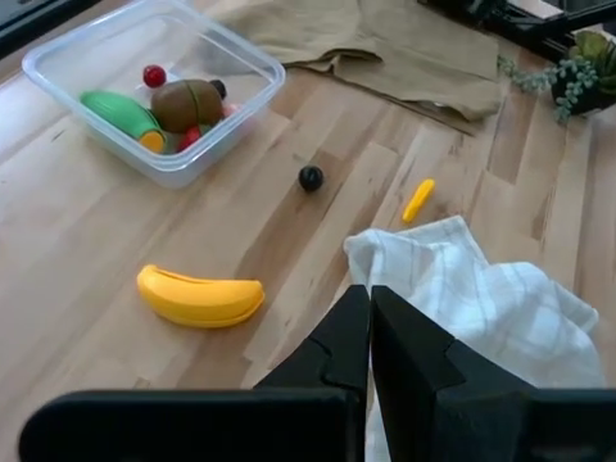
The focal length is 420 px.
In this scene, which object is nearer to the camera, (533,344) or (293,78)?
(533,344)

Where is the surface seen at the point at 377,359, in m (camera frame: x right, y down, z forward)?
(0.015, 0.028, 0.089)

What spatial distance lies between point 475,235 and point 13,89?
48.4 cm

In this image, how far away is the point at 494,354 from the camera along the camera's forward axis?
0.976 ft

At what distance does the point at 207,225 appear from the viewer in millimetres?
382

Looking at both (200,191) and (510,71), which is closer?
(200,191)

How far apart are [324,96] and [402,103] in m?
0.101

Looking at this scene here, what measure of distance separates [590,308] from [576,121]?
323 millimetres

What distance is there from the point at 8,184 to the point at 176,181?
5.52 inches

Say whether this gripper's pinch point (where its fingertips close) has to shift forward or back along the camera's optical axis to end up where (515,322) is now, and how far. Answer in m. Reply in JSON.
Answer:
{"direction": "forward", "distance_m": 0.202}

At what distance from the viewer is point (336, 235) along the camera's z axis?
1.314ft

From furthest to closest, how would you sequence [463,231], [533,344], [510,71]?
[510,71], [463,231], [533,344]

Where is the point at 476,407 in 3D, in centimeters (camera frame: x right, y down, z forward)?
(1.9, 2.0, 4.6)

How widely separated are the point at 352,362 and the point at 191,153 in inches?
12.07

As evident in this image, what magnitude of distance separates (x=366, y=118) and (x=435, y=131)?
8.9 cm

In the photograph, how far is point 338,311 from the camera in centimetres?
8.7

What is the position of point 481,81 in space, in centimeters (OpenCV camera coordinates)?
(24.1, -20.7, 55.9)

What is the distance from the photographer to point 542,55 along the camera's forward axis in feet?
2.078

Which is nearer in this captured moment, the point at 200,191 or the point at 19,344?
the point at 19,344

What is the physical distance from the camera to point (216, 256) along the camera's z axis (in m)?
0.368

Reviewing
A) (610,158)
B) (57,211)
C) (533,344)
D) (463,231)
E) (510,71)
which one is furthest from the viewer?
(510,71)

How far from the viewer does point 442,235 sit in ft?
1.340

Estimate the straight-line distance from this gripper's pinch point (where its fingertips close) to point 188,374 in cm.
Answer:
25.0

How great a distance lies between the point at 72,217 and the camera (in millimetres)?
365

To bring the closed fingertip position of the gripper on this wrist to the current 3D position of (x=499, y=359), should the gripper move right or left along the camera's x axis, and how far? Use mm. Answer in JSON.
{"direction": "right", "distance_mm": 125}

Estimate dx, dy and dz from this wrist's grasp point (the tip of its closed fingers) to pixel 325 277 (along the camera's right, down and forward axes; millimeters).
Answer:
(-2, 22, 267)

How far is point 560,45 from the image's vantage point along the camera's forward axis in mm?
620
